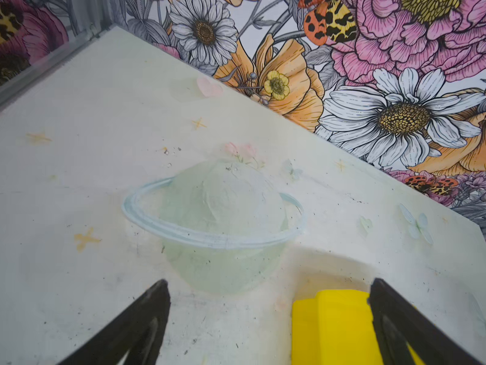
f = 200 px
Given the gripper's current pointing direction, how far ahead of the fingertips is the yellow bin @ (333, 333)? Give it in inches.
4.3 inches
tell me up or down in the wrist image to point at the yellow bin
down
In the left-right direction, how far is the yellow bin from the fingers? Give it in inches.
right 3.6 inches
